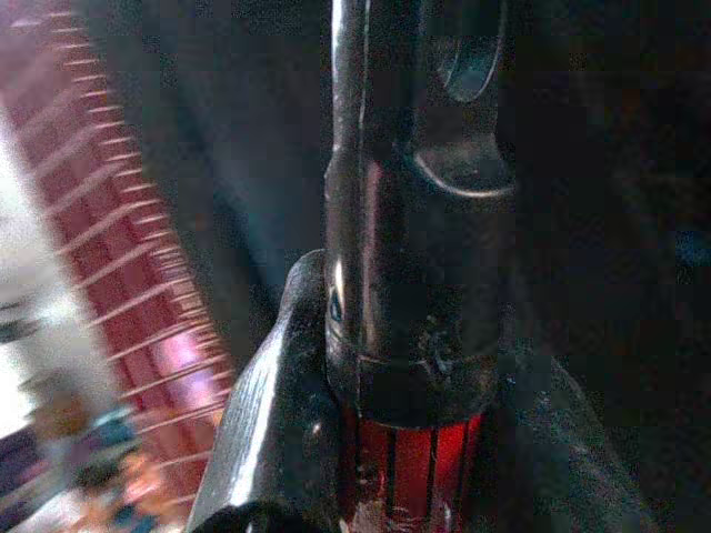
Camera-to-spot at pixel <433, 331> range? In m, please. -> 0.056
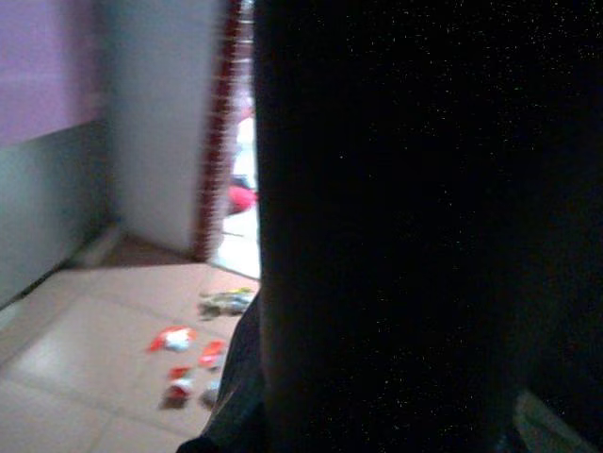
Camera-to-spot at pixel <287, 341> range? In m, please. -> 0.071
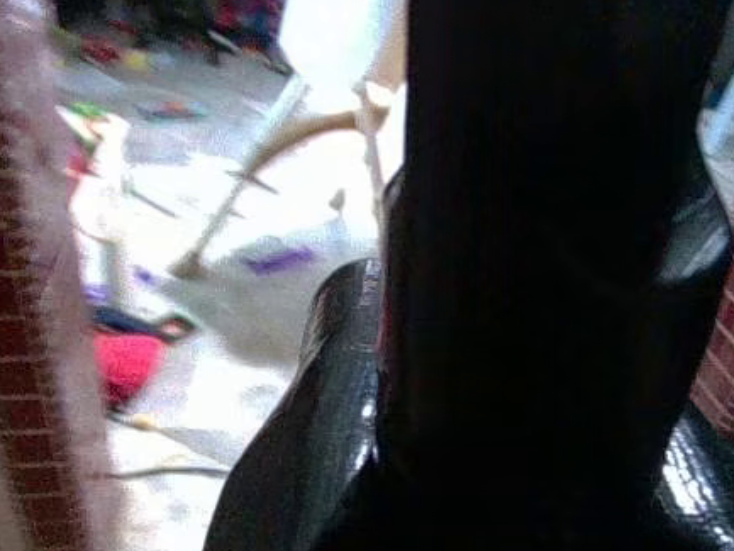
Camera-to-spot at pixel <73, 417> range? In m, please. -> 0.788
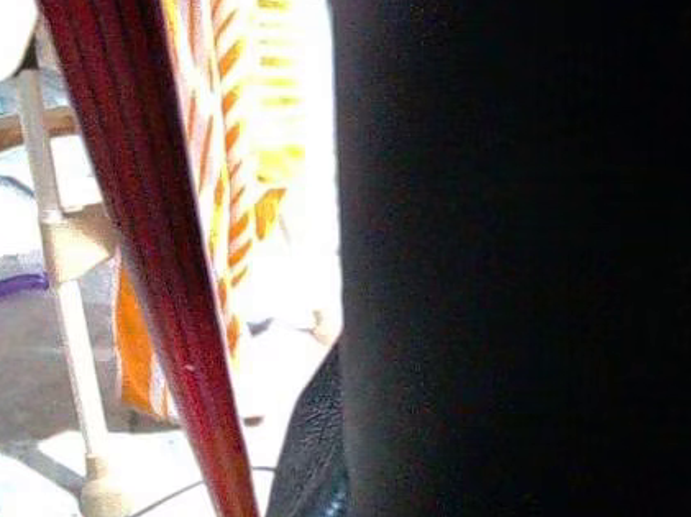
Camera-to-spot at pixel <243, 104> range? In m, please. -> 0.919
